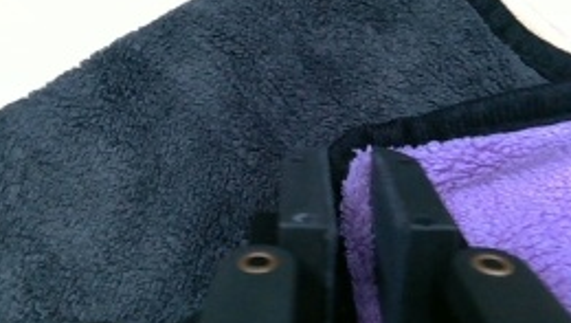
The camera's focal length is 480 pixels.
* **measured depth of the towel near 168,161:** 116 millimeters
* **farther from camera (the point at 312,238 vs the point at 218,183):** the point at 218,183
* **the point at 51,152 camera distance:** 116 millimeters
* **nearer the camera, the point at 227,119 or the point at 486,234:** the point at 486,234
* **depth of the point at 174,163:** 116 millimeters
